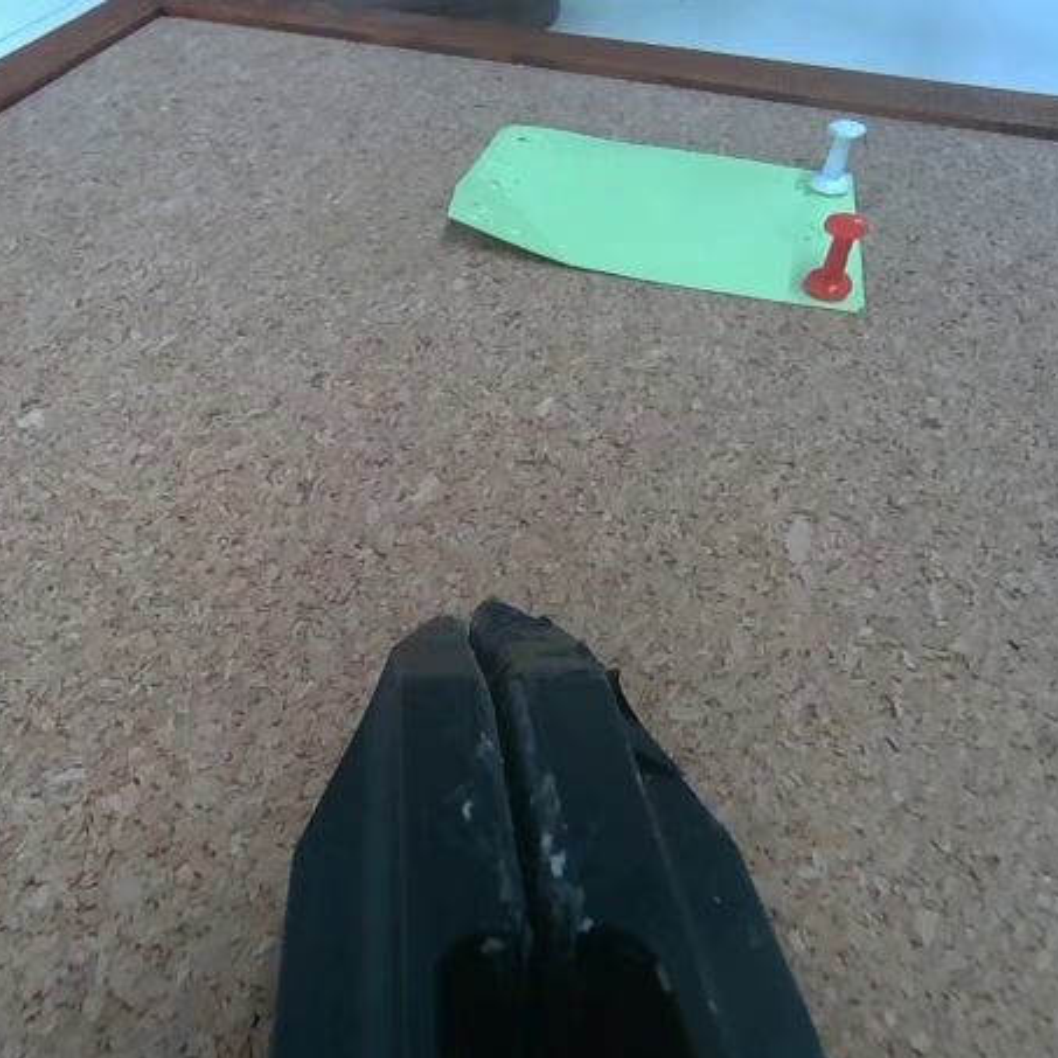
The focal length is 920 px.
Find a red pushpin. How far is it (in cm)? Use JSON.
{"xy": [827, 281], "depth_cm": 15.6}
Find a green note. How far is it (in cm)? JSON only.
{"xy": [692, 220], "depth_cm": 17.7}
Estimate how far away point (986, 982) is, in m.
0.084
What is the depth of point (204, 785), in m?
0.098
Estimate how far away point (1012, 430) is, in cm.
13.5
